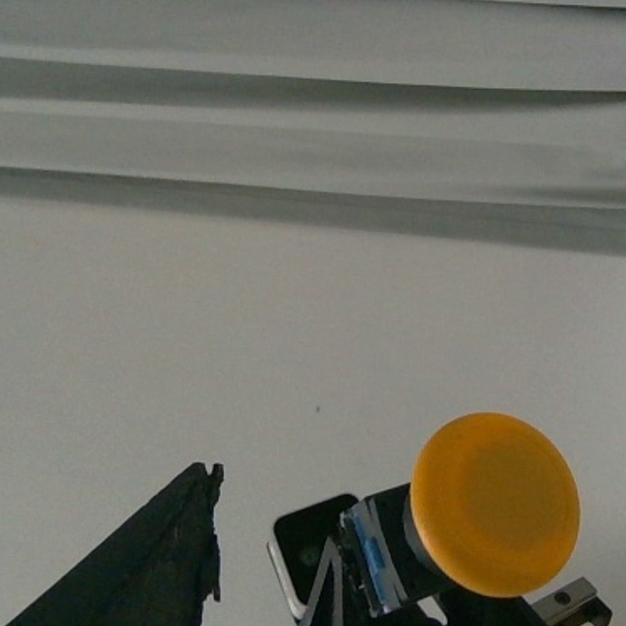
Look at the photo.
A grasp on the yellow cap requires a jaw opening of about 36mm.
